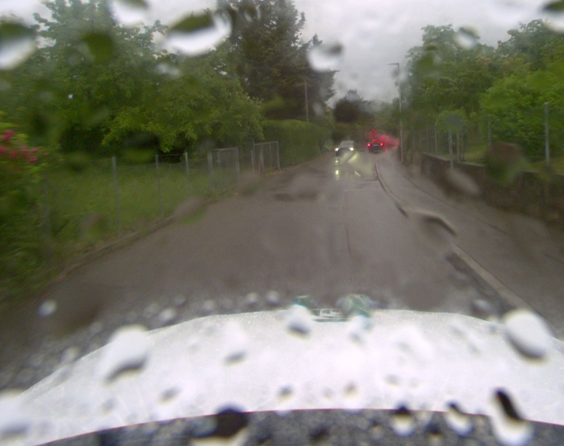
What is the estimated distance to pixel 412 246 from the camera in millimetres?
6546

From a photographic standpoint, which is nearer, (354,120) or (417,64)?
(417,64)

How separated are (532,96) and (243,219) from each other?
256 inches

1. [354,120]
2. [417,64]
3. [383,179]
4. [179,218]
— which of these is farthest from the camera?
[354,120]

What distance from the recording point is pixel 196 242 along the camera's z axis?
278 inches

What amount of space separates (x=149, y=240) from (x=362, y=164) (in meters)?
19.4

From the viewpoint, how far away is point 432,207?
29.4ft

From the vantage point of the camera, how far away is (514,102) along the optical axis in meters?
8.62

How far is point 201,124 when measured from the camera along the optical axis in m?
17.6

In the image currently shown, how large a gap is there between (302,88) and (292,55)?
589cm

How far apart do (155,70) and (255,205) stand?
9.85 meters

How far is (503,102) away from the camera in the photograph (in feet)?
28.5

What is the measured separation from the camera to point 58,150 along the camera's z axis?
5.50 m

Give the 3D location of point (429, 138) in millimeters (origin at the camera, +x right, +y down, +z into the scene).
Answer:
(6750, -3757, 19074)

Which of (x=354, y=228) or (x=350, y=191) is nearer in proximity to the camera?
(x=354, y=228)

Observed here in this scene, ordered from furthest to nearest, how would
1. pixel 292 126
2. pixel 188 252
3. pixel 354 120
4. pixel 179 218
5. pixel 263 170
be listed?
pixel 354 120 → pixel 292 126 → pixel 263 170 → pixel 179 218 → pixel 188 252

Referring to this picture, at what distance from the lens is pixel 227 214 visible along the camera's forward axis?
938 centimetres

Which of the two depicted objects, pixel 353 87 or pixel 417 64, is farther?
pixel 353 87

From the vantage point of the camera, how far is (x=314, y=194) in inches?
501

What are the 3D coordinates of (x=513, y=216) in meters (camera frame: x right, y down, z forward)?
(4.10, -0.09, 7.43)

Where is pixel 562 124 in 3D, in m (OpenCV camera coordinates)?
(5.84, -1.97, 8.36)

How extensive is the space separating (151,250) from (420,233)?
4.24 m

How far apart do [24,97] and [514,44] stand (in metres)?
36.5
